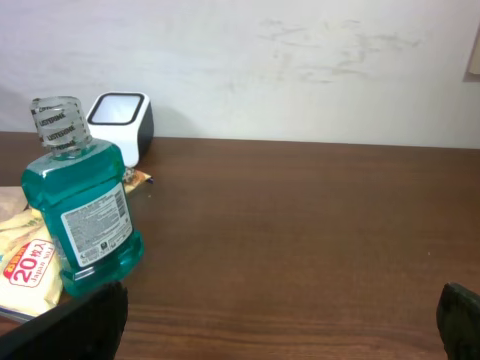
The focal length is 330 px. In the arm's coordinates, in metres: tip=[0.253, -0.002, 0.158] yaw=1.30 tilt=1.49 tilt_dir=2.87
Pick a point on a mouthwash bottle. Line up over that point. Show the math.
Mouthwash bottle: at (71, 180)
Where the gripper would land: below the image
Gap right in the image ≈ -0.160 m
Gap up in the image ≈ 0.149 m
Image right, in the arm's axes = (cos(yaw), sin(yaw)) = (cos(1.30), sin(1.30)) = (0.267, 0.964)
Image up, in the arm's axes = (-sin(yaw), cos(yaw)) = (-0.964, 0.267)
Move = gap right × image right + gap up × image up = -0.160 × (0.267, 0.964) + 0.149 × (-0.964, 0.267) = (-0.186, -0.114) m
Target = tip + move = (0.253, -0.002) + (-0.186, -0.114) = (0.067, -0.116) m
Distance to move = √((-0.186)² + (-0.114)²) = 0.218 m
Lined up before the move (within 0.02 m)? 0.218 ≥ 0.02, so no
